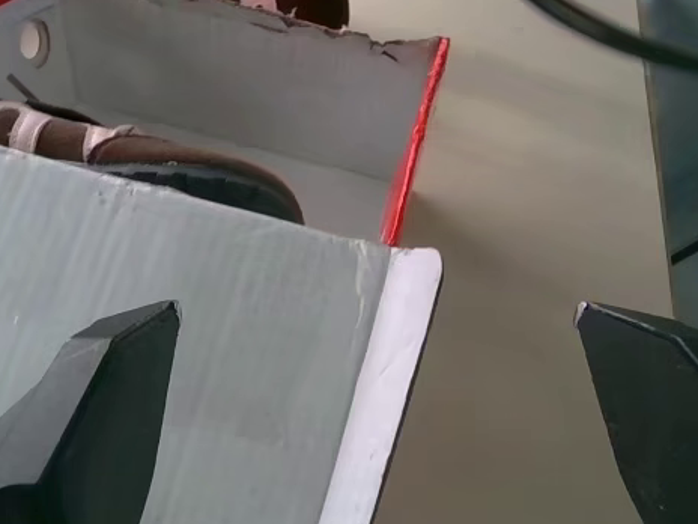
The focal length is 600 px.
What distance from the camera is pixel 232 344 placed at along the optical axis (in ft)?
0.46

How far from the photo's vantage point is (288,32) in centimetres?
26.0

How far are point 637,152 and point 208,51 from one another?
25.0 centimetres

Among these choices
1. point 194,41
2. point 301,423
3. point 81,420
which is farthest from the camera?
point 194,41

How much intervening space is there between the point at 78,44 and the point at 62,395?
0.883ft

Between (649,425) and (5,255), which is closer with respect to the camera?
(649,425)

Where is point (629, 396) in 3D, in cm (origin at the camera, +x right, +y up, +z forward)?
(4.2, -2.0, 8.9)

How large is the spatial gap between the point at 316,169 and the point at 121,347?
0.23 m

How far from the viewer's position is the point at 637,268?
292 mm

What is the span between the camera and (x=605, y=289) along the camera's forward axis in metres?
0.28

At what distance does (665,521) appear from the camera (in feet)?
0.26

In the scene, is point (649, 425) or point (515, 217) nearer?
point (649, 425)

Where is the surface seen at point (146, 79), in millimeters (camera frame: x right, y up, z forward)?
(-98, 88, 292)

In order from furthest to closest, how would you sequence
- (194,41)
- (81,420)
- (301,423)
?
(194,41), (301,423), (81,420)

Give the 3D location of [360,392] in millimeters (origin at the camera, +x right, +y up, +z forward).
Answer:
(2, -30, 137)

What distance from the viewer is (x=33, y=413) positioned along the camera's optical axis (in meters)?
0.07

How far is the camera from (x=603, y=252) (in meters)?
0.30

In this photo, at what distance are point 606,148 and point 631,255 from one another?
87 mm

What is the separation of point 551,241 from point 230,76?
0.17m

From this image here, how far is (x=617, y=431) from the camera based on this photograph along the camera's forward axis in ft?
0.30

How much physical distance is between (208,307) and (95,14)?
0.650 feet

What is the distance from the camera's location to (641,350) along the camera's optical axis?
0.09 m
